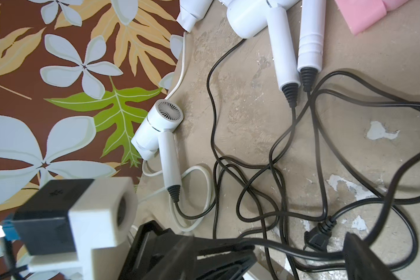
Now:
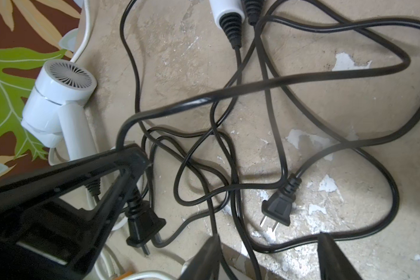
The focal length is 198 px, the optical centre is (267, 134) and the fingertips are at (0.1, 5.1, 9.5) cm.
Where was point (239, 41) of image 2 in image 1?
[295, 102]
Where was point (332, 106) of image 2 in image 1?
[366, 161]
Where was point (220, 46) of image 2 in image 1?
[280, 102]
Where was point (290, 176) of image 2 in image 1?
[328, 216]
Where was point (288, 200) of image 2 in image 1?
[325, 236]
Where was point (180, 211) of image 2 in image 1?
[237, 225]
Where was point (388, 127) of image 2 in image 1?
[412, 185]
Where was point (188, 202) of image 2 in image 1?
[246, 219]
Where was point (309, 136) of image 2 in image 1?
[346, 182]
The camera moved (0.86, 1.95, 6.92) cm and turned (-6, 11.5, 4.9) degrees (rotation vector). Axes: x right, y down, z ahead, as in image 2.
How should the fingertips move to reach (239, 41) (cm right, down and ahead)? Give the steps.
Same point in image 1: (295, 102)
Lens distortion: small, but non-square pixels can throw off triangulation
Depth by eye: about 21.1 cm
Right of the camera: about -2.9 cm
Down from the camera: about -9.2 cm
Offset = (right, down, depth) - fingertips = (-2.9, -9.2, 21.1) - (0.1, 5.1, 9.5) = (-3.0, -14.3, 11.6) cm
Is that point where the fingertips would close? no
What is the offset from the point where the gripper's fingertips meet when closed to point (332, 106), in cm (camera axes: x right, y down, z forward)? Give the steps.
Same point in image 1: (366, 161)
Lens distortion: small, but non-square pixels can throw off triangulation
Depth by eye: about 17.6 cm
Right of the camera: about 5.8 cm
Down from the camera: about -2.3 cm
Offset = (right, down, depth) - fingertips = (5.8, -2.3, 17.6) - (0.1, 5.1, 9.5) = (5.7, -7.4, 8.1) cm
Is that point where the fingertips would close? no
